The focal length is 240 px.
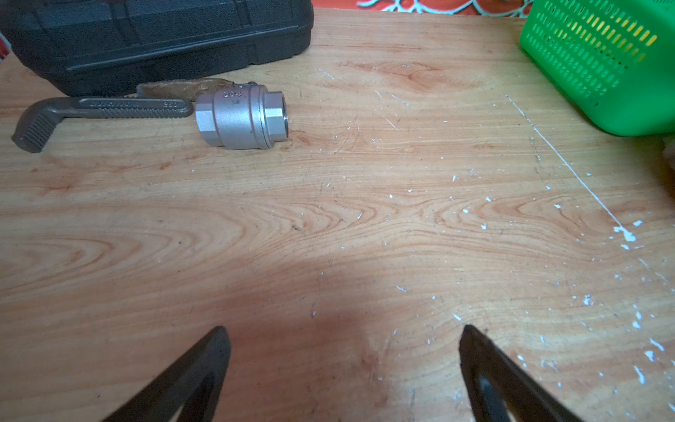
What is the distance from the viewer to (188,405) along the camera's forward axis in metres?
0.080

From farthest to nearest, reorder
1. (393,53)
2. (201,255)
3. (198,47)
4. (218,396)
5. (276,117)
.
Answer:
1. (393,53)
2. (198,47)
3. (276,117)
4. (201,255)
5. (218,396)

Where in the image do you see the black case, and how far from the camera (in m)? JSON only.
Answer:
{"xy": [146, 36], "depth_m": 0.201}

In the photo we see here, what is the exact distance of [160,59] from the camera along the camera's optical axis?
216 mm

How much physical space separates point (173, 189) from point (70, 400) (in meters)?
0.123

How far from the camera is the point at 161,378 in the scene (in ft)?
0.220

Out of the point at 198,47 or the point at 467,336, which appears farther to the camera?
the point at 198,47

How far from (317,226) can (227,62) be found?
7.73 inches

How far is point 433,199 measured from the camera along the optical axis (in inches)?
7.94

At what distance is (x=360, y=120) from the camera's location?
0.241 meters

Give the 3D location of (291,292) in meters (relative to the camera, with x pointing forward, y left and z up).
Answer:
(0.156, 0.032, -0.054)

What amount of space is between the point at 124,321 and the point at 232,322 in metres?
0.062

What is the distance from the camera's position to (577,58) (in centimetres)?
26.5

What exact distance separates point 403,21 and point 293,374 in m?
0.426

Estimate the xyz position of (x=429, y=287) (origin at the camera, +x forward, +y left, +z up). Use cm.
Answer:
(16.6, -6.2, -5.4)

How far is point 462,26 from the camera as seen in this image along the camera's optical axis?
1.189ft

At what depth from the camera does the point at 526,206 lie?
0.680 ft
